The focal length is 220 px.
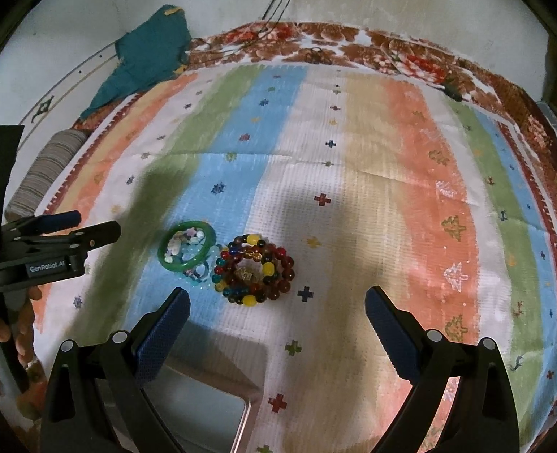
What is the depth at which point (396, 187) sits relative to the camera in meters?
0.267

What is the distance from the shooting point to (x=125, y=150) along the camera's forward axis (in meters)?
0.385

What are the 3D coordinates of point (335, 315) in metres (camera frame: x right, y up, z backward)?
(0.056, -0.087, -0.202)

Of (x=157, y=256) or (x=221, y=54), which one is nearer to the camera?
(x=157, y=256)

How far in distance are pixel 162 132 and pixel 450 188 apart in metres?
0.543

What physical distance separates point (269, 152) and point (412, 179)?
0.709ft

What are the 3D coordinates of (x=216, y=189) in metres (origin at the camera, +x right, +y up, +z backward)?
(-0.086, 0.051, -0.297)

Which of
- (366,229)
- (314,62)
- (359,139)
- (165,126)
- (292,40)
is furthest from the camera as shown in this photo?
(292,40)

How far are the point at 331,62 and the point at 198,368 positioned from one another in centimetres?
74.1

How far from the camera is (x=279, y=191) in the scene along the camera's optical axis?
28.1cm

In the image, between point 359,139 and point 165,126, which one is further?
point 165,126

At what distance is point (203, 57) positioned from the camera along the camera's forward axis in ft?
2.005

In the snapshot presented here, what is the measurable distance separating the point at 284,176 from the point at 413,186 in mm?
183

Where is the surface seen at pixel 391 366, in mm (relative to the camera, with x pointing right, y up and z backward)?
(111, -138, -167)

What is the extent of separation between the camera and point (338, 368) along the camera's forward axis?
17.3cm

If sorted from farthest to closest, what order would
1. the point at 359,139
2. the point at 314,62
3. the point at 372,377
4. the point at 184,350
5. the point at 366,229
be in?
the point at 314,62, the point at 359,139, the point at 366,229, the point at 184,350, the point at 372,377

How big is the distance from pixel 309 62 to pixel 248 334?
2.211 ft

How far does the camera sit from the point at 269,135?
343 millimetres

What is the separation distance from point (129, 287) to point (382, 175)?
369mm

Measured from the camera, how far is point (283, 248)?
0.784 feet

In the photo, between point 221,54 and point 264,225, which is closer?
point 264,225

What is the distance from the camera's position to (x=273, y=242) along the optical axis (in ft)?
0.816

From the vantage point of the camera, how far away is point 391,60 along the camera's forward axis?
48.2 cm
